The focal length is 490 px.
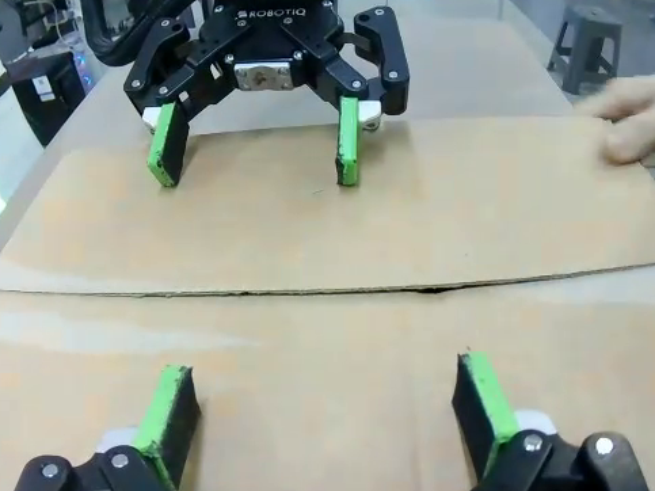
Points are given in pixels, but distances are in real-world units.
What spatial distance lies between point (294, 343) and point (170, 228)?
86 millimetres

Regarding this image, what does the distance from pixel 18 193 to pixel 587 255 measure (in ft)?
1.701

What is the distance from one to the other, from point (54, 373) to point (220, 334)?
0.212 feet

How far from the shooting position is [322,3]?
245mm

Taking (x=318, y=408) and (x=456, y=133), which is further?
(x=456, y=133)

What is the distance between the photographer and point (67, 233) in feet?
0.698

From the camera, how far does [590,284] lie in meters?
0.166

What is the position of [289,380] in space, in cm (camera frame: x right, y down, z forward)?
(-1.1, 4.1, 14.7)

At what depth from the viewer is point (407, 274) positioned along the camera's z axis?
0.571ft

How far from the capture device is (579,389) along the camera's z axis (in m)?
0.132

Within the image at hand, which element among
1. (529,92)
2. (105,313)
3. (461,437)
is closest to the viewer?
(461,437)

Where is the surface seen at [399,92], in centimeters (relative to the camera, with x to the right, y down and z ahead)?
(3.5, -7.4, 23.0)

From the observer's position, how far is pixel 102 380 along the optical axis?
0.503ft

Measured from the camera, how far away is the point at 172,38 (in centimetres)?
25.4

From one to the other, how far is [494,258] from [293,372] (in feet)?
0.276

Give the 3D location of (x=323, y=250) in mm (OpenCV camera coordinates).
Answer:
(-1, 2, 187)

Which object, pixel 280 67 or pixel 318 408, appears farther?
pixel 280 67

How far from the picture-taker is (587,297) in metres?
0.160

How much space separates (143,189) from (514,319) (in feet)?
0.599

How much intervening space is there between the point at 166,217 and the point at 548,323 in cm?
16.4

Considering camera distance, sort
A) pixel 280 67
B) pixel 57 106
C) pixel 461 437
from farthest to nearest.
pixel 57 106 → pixel 280 67 → pixel 461 437

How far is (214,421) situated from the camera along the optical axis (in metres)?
0.138

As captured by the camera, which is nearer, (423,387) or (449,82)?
(423,387)
